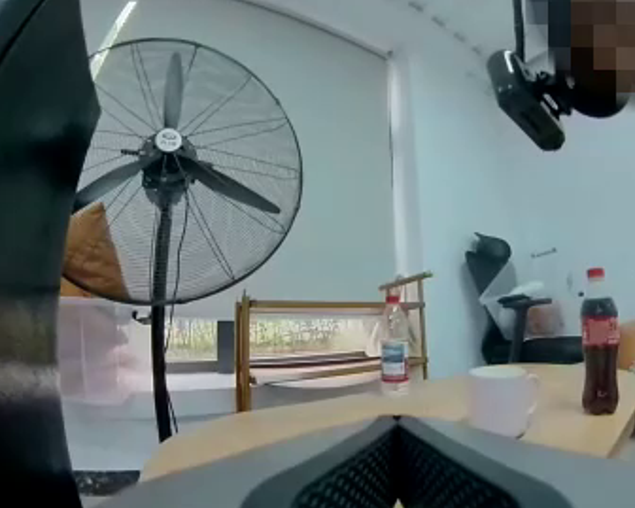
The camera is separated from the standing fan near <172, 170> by 726 mm.
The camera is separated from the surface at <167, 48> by 749 mm.
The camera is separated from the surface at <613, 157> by 1188 mm.
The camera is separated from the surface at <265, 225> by 813 mm.
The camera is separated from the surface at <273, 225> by 822 mm.
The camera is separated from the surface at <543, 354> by 1024 mm.
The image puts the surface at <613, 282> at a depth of 1140 mm.
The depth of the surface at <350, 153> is 1645 mm.
